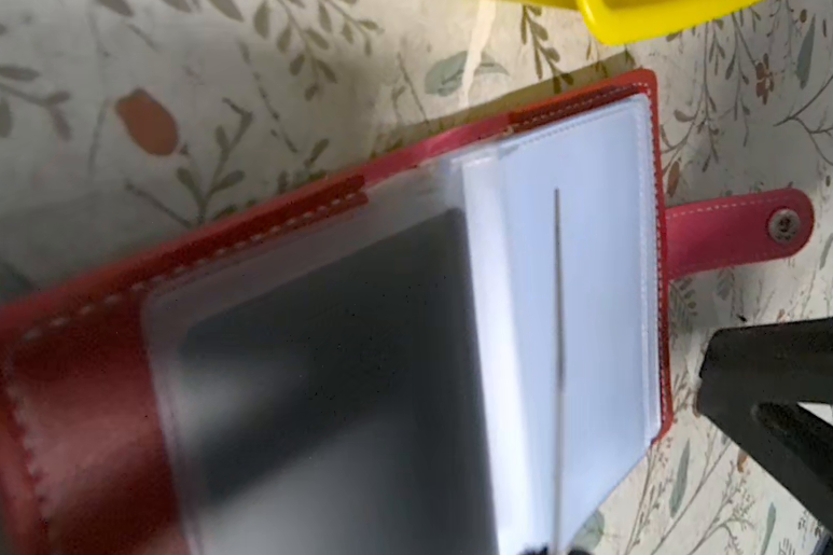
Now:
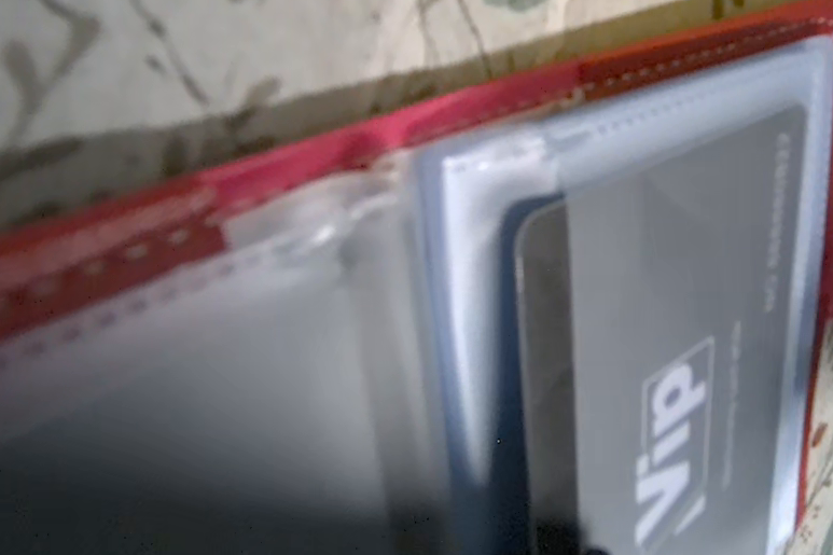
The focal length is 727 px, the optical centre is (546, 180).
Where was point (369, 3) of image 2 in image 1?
[368, 97]
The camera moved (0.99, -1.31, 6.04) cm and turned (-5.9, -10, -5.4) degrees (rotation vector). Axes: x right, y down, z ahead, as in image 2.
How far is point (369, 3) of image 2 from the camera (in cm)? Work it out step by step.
Match in image 1: (368, 97)
Lens distortion: small, but non-square pixels can throw off triangulation
Depth ≈ 6.8 cm
